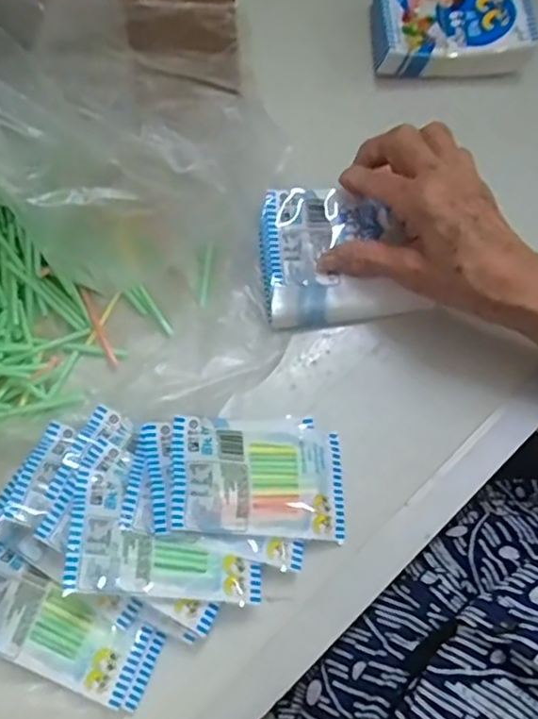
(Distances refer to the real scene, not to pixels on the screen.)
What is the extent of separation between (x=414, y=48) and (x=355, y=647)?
1.321 ft

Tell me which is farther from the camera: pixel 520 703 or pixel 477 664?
pixel 477 664

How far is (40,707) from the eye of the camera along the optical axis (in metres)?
0.337

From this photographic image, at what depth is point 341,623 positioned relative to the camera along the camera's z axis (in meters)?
0.363

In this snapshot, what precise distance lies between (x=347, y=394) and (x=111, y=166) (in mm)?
197

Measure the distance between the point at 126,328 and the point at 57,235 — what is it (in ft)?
0.276

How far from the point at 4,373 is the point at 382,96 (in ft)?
1.094

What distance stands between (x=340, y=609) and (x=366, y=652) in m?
0.054

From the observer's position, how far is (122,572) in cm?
32.0

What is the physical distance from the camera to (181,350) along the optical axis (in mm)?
404

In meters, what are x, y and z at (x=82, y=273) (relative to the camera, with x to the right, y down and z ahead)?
(-0.109, -0.050, 0.370)

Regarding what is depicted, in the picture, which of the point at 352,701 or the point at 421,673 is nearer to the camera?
the point at 421,673

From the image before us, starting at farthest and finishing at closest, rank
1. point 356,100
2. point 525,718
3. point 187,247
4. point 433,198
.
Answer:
point 356,100 → point 187,247 → point 433,198 → point 525,718

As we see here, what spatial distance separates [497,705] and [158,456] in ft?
0.669

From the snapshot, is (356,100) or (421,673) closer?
(421,673)

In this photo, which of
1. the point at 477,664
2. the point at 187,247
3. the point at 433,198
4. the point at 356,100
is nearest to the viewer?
the point at 477,664

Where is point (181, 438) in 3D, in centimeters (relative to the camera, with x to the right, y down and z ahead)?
(-4.9, 4.4, 35.4)

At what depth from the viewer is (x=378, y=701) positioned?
0.369 meters

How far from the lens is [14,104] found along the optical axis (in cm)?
31.2

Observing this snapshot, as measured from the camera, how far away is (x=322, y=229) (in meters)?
0.416

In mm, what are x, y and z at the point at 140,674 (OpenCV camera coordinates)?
(-71, 175, 346)

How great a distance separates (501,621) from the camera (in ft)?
1.020

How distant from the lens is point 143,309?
0.413m
